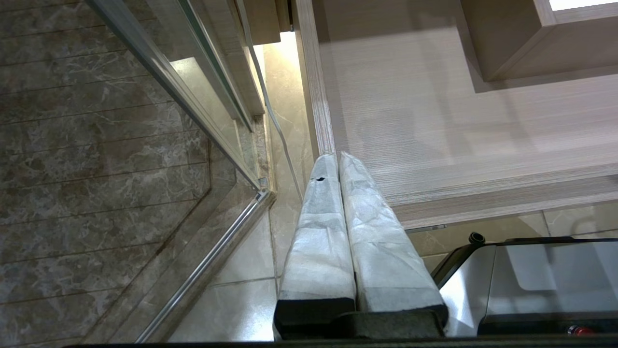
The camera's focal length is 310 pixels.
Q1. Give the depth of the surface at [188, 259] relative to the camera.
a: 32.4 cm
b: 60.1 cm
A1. b

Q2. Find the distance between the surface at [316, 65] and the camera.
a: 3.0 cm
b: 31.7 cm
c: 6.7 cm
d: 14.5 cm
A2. b

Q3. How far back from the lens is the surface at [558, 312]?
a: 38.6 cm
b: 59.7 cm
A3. a

